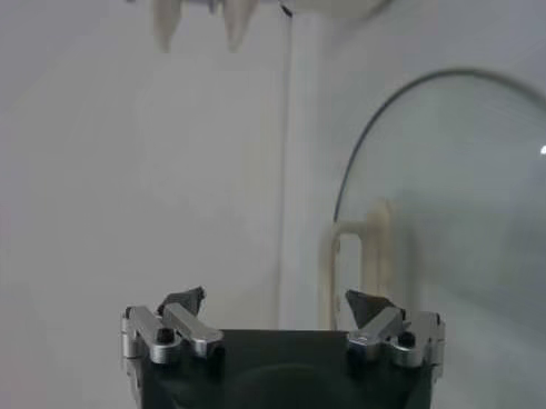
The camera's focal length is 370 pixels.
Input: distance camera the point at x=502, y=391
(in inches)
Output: about 9 inches
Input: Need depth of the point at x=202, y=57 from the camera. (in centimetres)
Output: about 60 centimetres
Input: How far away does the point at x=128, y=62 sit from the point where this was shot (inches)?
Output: about 23 inches
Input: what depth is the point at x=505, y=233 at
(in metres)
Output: about 0.22 metres
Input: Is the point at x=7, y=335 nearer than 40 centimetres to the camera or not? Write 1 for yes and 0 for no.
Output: 0
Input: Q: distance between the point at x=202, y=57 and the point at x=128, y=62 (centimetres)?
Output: about 12 centimetres
